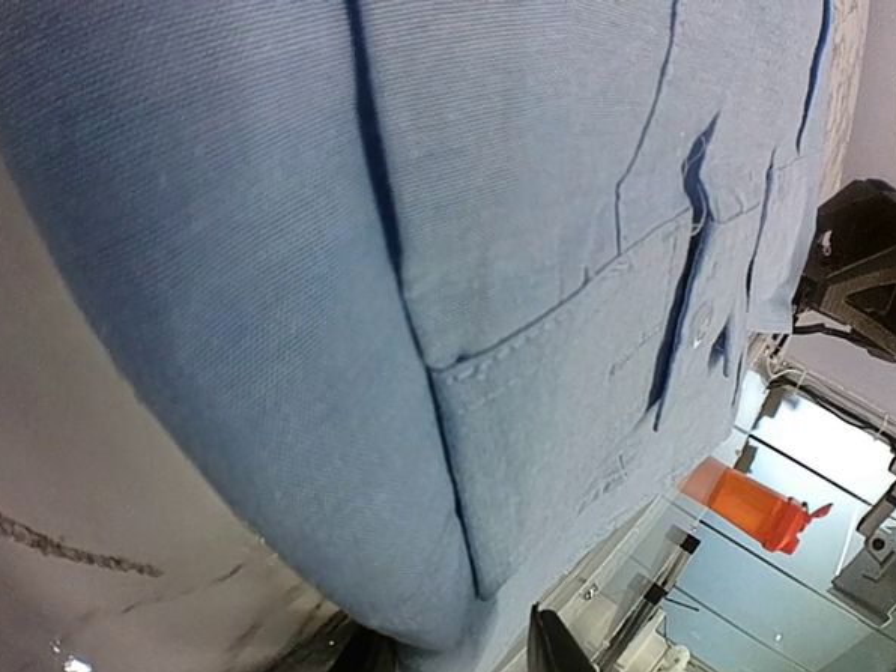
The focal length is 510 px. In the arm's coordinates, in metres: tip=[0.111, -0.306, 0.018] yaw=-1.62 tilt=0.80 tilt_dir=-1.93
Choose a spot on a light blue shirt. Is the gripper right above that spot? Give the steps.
Light blue shirt: at (417, 269)
Spot straight below the gripper: (446, 622)
Error right in the picture ≈ 0.002 m
Error up in the picture ≈ 0.075 m
Picture right, in the arm's axes = (cos(yaw), sin(yaw)) = (cos(-1.62), sin(-1.62)) = (-0.049, -0.999)
Picture up, in the arm's axes = (-sin(yaw), cos(yaw)) = (0.999, -0.049)
Move = error right × picture right + error up × picture up = 0.002 × (-0.049, -0.999) + 0.075 × (0.999, -0.049) = (0.075, -0.006) m
Goal = tip + move = (0.111, -0.306) + (0.075, -0.006) = (0.186, -0.312) m
Length of the move = √(0.075² + (-0.006)²) = 0.075 m
Lined up (within 0.02 m)? 0.075 ≥ 0.02, so no
